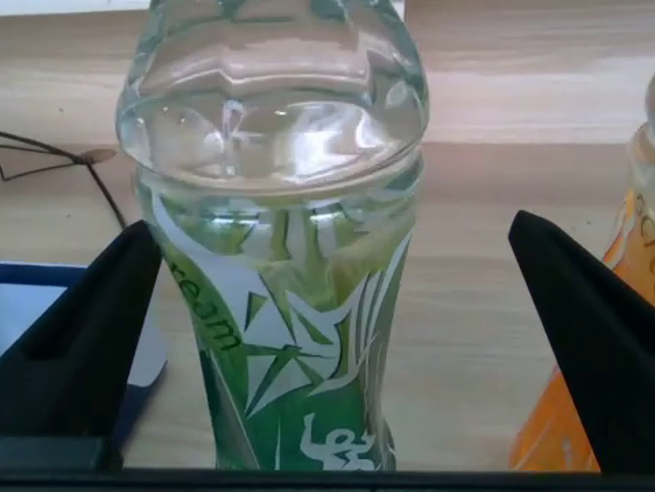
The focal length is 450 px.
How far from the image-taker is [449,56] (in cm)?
43.7

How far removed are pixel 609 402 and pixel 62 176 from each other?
520 millimetres

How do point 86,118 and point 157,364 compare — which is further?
point 86,118

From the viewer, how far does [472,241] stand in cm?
34.1

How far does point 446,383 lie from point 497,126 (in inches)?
12.82

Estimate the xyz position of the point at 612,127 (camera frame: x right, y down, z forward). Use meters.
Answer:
(0.283, -0.118, 0.461)

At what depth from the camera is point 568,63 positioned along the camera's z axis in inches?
16.97

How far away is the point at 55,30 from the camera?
470mm

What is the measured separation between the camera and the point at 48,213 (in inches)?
15.87

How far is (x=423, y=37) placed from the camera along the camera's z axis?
428 mm

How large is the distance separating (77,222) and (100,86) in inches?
7.92

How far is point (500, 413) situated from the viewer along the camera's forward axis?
0.728 feet

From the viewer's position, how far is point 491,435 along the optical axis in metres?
0.213

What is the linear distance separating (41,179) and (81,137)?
9.9 cm

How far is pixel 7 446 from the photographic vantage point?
59mm

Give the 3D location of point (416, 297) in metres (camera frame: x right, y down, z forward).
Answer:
(0.057, 0.033, 0.293)

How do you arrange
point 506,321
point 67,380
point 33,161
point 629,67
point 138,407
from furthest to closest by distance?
point 33,161 → point 629,67 → point 506,321 → point 138,407 → point 67,380

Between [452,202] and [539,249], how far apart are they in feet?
0.928

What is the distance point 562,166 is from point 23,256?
0.478 metres

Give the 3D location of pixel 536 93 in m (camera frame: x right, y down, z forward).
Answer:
(0.204, -0.149, 0.450)

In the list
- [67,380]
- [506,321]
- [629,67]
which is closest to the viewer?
[67,380]

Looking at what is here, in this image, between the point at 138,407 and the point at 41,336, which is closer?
the point at 41,336
